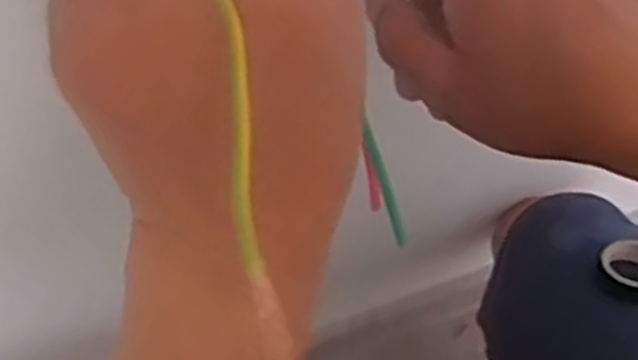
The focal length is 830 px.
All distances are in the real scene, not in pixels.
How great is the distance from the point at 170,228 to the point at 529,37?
15.3cm

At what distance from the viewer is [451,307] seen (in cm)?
90.7

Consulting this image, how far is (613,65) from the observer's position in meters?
0.318

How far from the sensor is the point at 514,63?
1.057ft

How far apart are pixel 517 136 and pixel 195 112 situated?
163 millimetres

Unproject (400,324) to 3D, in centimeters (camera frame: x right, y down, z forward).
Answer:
(8.4, 15.5, 90.2)

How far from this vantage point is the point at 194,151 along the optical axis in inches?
8.63

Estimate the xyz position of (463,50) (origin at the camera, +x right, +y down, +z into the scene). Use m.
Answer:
(0.051, -0.047, 0.327)

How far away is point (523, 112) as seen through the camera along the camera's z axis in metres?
0.329

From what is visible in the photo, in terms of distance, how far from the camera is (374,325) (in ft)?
2.859

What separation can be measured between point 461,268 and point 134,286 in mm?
613

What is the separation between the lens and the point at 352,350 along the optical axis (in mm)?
896

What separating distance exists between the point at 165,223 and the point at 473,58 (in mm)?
143

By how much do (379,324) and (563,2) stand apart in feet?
1.984

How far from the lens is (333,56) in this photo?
214 millimetres

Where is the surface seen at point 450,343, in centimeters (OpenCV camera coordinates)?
(13.6, 17.5, 90.5)

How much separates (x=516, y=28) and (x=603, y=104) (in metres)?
0.042

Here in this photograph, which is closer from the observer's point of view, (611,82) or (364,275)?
(611,82)

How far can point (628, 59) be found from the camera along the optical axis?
31.8 centimetres
